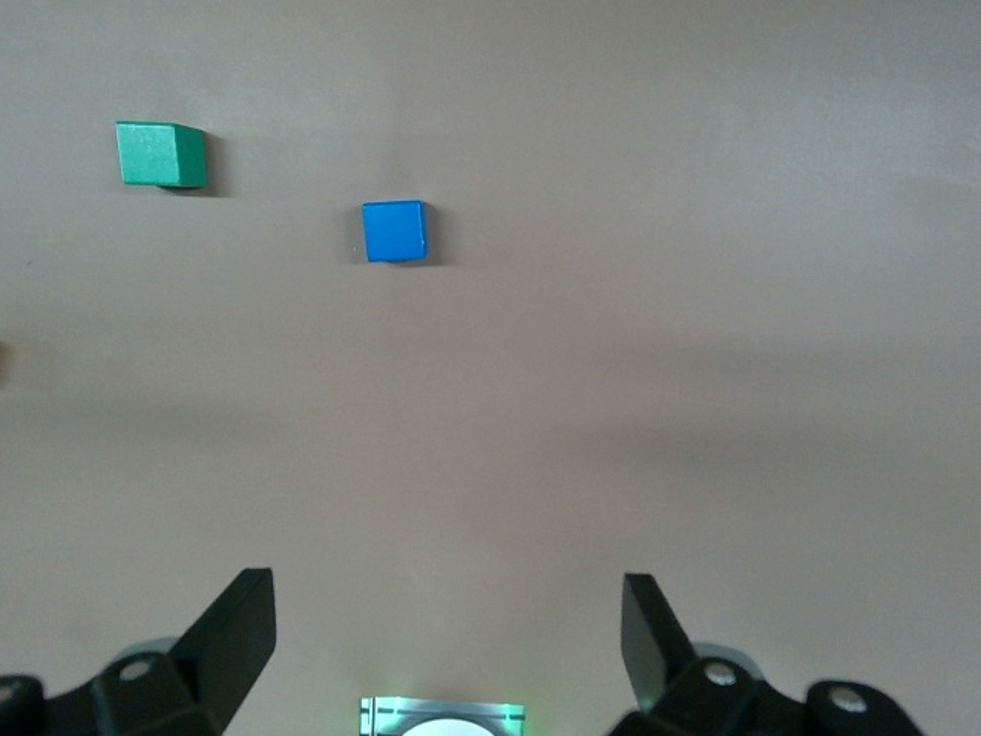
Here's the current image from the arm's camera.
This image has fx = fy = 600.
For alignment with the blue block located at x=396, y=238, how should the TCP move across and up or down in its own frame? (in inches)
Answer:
It's 2.8 inches left and 5.2 inches up.
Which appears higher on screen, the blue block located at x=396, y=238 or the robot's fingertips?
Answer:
In the camera image, the blue block located at x=396, y=238 appears higher than the robot's fingertips.
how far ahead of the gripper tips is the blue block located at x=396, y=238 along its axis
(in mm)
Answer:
Roughly 371 millimeters ahead of the tips.
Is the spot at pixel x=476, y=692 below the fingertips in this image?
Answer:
Yes.
